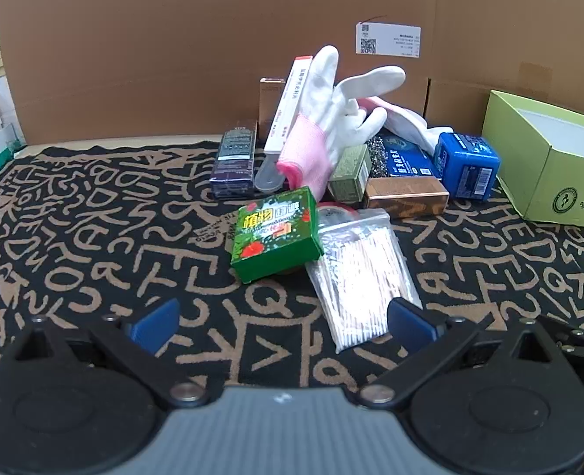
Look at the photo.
Question: What is the distance between the camera and the spot at pixel column 400, row 177? No need to be exact.
Answer: 11 inches

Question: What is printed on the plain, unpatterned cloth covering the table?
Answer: The cloth is not plain; it is covered in tan letter-like shapes.

Question: Which one's nearer, the dark purple box at column 233, row 159 or the olive box at column 350, row 172?
Answer: The olive box

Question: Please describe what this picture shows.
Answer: A black and blue gripper is positioned before a table with a dark patterned cloth, on which several small boxes, a clear plastic packet and a white and pink glove are gathered in front of a brown cardboard backdrop.

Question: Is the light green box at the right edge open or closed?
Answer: It appears to be open.

Question: Is the squat blue box at column 466, row 164 more remote from the camera than the glossy green carton at column 276, row 237?
Answer: Yep

Question: Estimate depth: the copper-toned box at column 404, row 196. No need to be exact.
Answer: 10 inches

